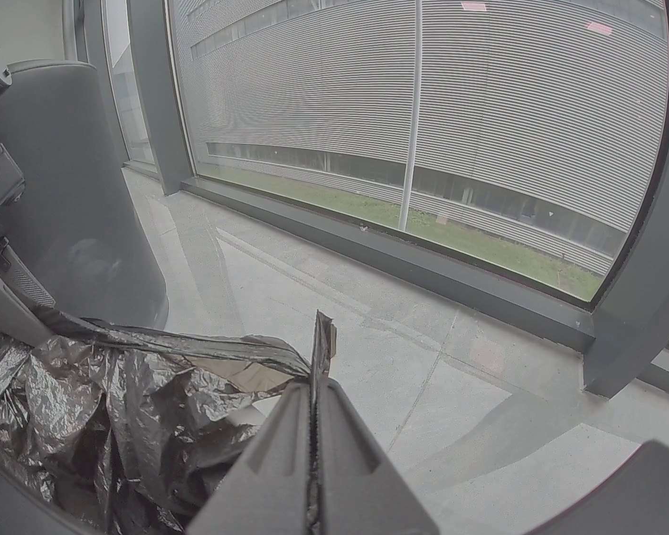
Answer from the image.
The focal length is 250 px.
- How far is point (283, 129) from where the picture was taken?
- 0.531 m.
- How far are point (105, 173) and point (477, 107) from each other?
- 0.529 m.
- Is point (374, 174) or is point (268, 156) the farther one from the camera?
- Point (268, 156).
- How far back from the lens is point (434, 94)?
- 0.333 m.
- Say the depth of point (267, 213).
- 0.585 m.
